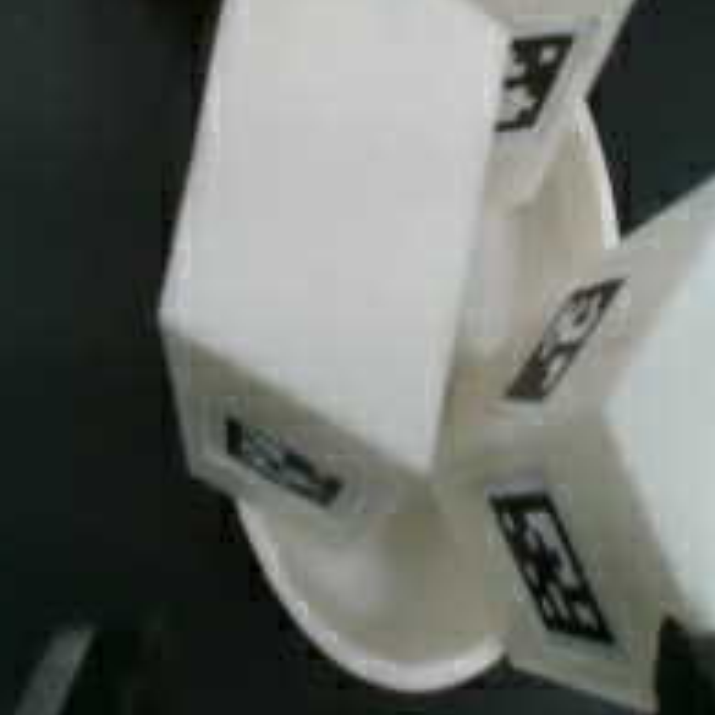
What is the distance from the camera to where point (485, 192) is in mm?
140

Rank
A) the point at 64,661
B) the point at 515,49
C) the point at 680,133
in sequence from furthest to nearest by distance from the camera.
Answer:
the point at 680,133 > the point at 515,49 > the point at 64,661

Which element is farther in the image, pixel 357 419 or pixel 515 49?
pixel 515 49

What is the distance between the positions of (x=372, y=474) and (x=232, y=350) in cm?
2.3

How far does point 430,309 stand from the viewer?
0.076 meters

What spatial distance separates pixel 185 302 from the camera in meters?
0.073

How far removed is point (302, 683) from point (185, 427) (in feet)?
0.261

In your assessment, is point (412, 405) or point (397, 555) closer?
point (412, 405)

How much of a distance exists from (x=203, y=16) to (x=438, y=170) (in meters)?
0.111

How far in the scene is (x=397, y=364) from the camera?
7.5 cm

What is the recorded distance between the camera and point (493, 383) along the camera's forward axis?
14.1 cm

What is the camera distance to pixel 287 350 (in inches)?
2.93

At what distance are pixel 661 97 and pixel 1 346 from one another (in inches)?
7.74

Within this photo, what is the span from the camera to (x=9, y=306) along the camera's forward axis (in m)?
0.160

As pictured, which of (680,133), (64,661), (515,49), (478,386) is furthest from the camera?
(680,133)

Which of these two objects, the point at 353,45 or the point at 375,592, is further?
the point at 375,592

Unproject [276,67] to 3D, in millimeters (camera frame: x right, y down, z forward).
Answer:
(-10, -21, 75)

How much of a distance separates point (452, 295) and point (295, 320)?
0.021 meters

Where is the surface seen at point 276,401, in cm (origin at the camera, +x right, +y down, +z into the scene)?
(-1.1, 0.3, 7.8)

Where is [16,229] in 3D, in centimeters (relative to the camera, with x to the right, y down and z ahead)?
(-9.3, -2.0, 16.0)

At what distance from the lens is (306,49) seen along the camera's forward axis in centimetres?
7.6

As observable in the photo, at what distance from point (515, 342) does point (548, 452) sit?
0.158 feet

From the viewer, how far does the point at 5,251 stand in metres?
0.160
